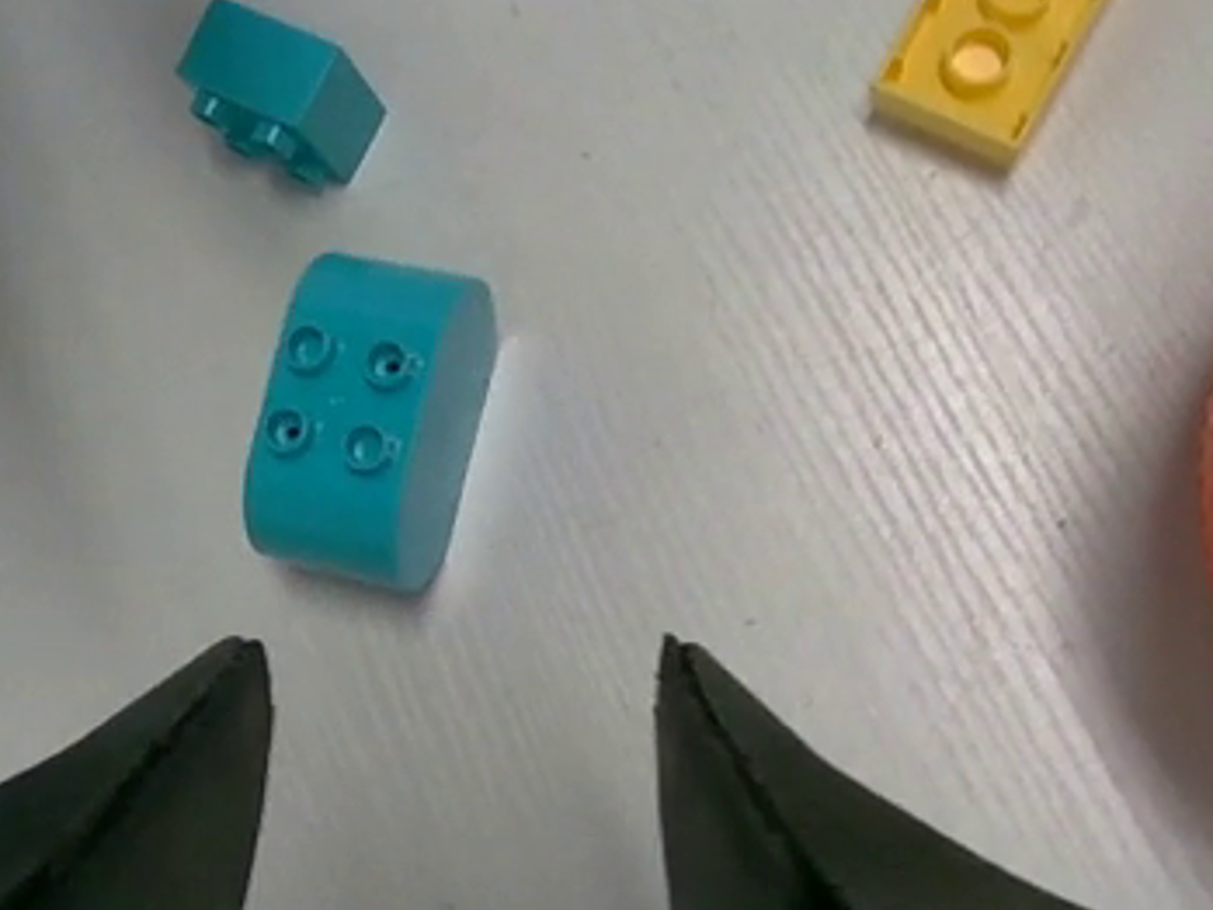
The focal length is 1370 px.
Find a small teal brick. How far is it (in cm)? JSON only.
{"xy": [384, 362], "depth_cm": 25.4}
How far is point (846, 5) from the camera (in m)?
0.28
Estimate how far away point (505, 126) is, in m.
0.30
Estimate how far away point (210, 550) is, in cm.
29.7
